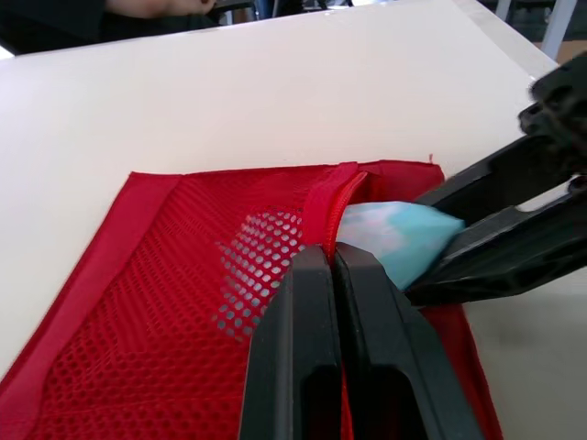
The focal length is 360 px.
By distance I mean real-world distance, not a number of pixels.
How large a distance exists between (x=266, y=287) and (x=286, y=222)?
37 millimetres

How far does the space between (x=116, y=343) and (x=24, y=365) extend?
0.138 ft

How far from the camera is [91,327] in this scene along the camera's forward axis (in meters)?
0.15

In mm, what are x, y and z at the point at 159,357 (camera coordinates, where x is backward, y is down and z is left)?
(-133, 50, 51)

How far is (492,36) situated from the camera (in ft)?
1.08

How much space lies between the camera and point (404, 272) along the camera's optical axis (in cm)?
11.0

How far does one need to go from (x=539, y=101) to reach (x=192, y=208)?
161mm

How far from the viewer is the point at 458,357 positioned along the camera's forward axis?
0.416 feet

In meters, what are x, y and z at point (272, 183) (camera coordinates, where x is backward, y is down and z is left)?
(-0.203, -0.022, 0.013)

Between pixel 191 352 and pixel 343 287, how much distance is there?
8.2 centimetres

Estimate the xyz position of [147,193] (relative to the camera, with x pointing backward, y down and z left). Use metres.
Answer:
(-0.218, -0.018, 0.091)

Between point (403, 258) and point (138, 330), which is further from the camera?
point (138, 330)

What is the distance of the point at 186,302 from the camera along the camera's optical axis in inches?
5.93

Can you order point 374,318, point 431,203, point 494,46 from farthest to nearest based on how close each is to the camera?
point 494,46, point 431,203, point 374,318

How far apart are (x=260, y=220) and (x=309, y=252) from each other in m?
0.09

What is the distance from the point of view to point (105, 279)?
0.17 m

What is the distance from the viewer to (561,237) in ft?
0.31

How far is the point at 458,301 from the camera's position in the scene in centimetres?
11.2

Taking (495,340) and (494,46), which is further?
(494,46)

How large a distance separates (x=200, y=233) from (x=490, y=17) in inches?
14.41

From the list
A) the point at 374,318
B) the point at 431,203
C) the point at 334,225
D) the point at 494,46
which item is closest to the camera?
the point at 374,318

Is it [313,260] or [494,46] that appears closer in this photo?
[313,260]

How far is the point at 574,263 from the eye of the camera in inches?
3.77
